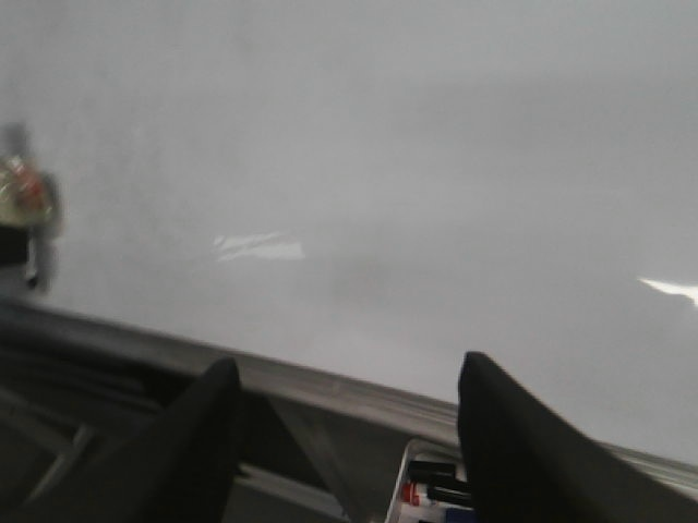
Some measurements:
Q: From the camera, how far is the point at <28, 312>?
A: about 36.5 centimeters
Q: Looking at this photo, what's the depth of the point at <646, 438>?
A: about 21.6 centimeters
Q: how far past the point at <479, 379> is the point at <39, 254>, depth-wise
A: about 25.6 centimeters
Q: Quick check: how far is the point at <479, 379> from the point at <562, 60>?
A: about 16.9 centimeters
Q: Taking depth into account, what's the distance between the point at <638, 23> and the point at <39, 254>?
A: about 36.2 centimeters
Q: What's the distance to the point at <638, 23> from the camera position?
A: about 20.9 centimeters
